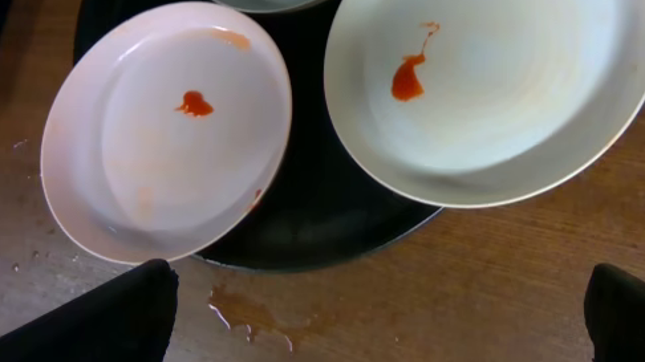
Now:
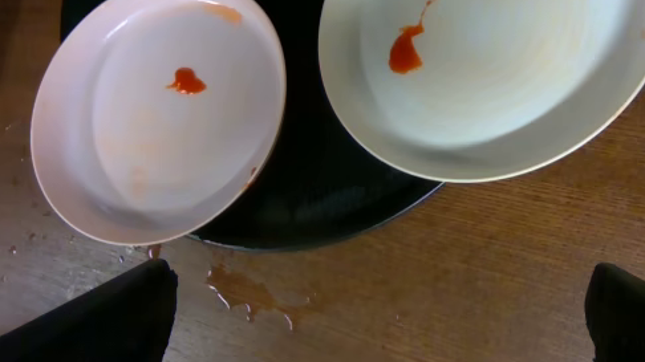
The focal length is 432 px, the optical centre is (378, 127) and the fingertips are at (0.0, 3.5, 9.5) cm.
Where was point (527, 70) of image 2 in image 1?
[524, 100]
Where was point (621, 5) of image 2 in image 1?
[613, 41]
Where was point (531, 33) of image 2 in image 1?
[528, 65]
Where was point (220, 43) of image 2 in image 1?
[229, 68]
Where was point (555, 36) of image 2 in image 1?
[551, 68]
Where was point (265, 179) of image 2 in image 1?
[269, 201]
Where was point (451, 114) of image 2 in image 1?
[451, 141]
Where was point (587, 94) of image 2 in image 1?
[581, 124]
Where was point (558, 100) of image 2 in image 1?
[554, 129]
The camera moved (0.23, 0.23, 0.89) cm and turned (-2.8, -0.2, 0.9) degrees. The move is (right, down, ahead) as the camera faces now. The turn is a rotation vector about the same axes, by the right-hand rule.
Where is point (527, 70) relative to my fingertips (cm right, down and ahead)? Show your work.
Match in image 1: (524, 100)
Lens distortion: small
Without the rotation = (524, 100) rotated by (2.8, 0.2, -0.9) degrees = (526, 76)
Disparity in y = 76 - 70 = 6 px, too small to triangulate
Depth by eye ≈ 22.5 cm
Right of the camera = (x - centre x) * depth / focal length = (527 - 378) * 22.5 / 432 = 7.8 cm
Down from the camera = (y - centre y) * depth / focal length = (70 - 127) * 22.5 / 432 = -3.0 cm
From the fingertips = (right, down, depth) - fingertips = (7.8, -3.0, 22.5) - (0.0, 3.5, 9.5) = (7.8, -6.5, 13.0) cm
Between the fingers? no
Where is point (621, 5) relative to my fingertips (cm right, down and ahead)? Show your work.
Match in image 1: (613, 41)
Lens distortion: small
Without the rotation = (613, 41) rotated by (2.8, 0.2, -0.9) degrees = (616, 15)
Disparity in y = 15 - 5 = 10 px
Pixels from centre = 15 - 127 = -112 px
Depth = (focal length * move down - pixels from centre * move ahead) / disparity = (432 * 0.23 - (-112) * 0.89) / 10 = (99.36 - (-99.68)) / 10 = 199.04 / 10 = 19.9 cm
Right of the camera = (x - centre x) * depth / focal length = (621 - 378) * 19.9 / 432 = 11.2 cm
Down from the camera = (y - centre y) * depth / focal length = (5 - 127) * 19.9 / 432 = -5.6 cm
From the fingertips = (right, down, depth) - fingertips = (11.2, -5.6, 19.9) - (0.0, 3.5, 9.5) = (11.2, -9.1, 10.4) cm
Between the fingers? no
